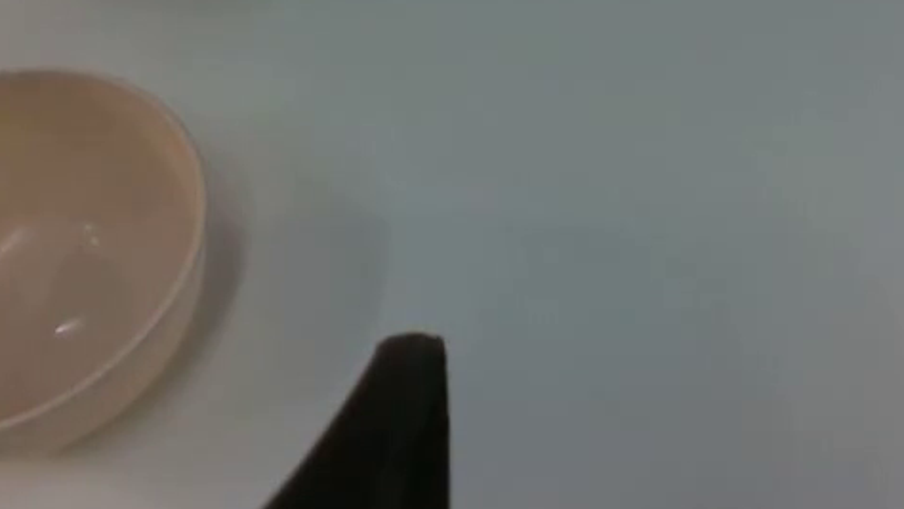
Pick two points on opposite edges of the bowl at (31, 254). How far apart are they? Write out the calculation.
Real size ≈ 13.8 cm
Edges: (47, 71), (47, 450)
Apparent size = 450 - 71 = 379 px
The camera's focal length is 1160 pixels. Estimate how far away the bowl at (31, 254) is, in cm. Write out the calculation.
Depth = focal length × real size / apparent size = 1160 × 13.8 / 379 = 42.2 cm
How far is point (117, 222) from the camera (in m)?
0.46
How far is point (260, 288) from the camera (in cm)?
44.8
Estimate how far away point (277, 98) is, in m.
0.51
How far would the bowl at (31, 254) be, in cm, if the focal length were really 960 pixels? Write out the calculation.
Depth = focal length × real size / apparent size = 960 × 13.8 / 379 = 35.0 cm
